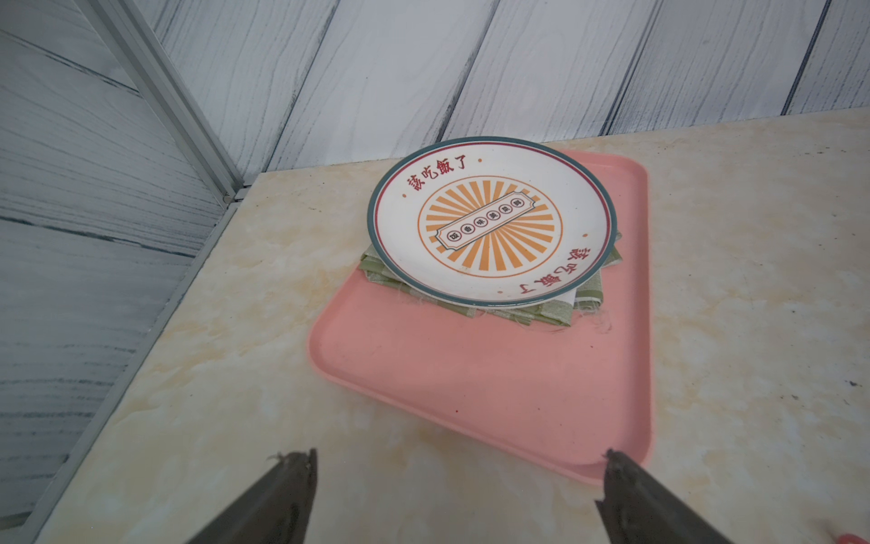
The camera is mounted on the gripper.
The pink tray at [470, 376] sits 10.2 centimeters from the gripper's fingertips.
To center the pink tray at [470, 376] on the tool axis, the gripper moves 1.7 centimeters to the right and 4.9 centimeters down.
